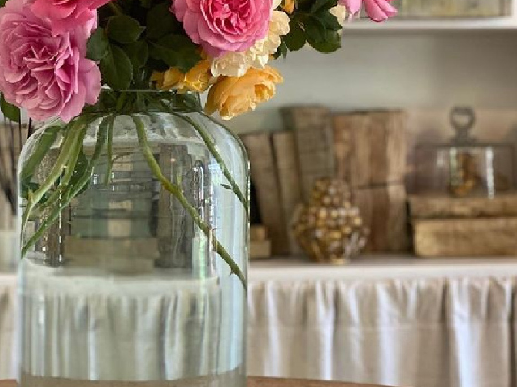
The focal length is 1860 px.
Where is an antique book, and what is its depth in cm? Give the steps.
Position in the image: (267, 189)
Endpoints: (255, 132), (280, 255)
Size in the image = √((280 − 255)² + (255 − 132)²) = 126 px
Actual size ≈ 21.9 cm
Distance = focal length × actual size / size in the image = 1860 × 21.9 / 126 = 323.3 cm
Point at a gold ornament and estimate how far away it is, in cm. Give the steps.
Position in the image: (330, 224)
Endpoints: (324, 179), (335, 263)
Size in the image = √((335 − 324)² + (263 − 179)²) = 85 px
Actual size ≈ 14.3 cm
Distance = focal length × actual size / size in the image = 1860 × 14.3 / 85 = 312.9 cm
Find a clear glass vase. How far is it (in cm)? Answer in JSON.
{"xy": [134, 296], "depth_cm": 164.1}
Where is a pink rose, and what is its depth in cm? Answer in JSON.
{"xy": [40, 64], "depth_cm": 152.3}
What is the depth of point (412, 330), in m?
3.008
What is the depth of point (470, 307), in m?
3.007
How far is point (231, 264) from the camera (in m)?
1.679
